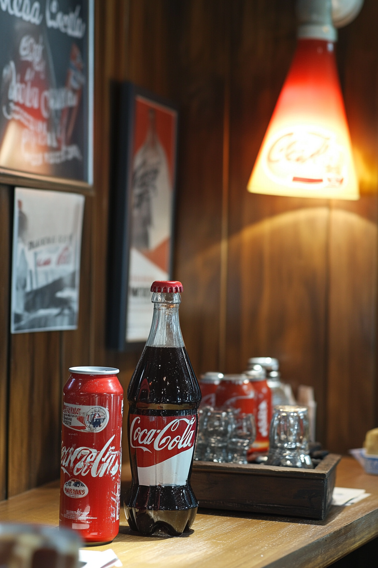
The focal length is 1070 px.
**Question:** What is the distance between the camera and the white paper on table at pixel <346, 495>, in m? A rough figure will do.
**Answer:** 1.36 m.

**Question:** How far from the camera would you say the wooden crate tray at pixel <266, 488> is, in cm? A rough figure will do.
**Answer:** 126 cm.

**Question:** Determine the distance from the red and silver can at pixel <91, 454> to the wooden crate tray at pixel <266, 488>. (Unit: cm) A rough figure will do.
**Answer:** 25 cm.

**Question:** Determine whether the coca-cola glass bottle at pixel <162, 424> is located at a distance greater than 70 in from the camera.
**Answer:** No.

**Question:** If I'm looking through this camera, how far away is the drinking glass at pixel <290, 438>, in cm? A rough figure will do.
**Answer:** 130 cm.

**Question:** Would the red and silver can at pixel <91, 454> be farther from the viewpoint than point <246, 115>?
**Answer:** No.

